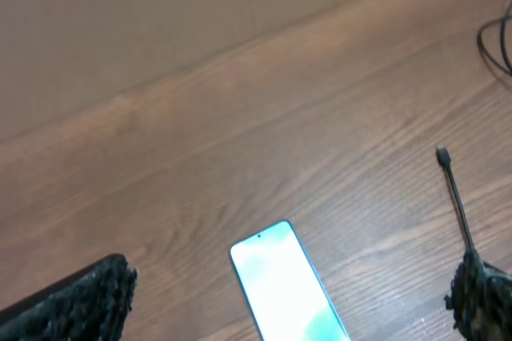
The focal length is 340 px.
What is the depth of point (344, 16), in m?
0.565
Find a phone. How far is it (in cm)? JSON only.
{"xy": [293, 311], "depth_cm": 33.7}
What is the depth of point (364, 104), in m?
0.469
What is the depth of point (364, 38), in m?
0.535
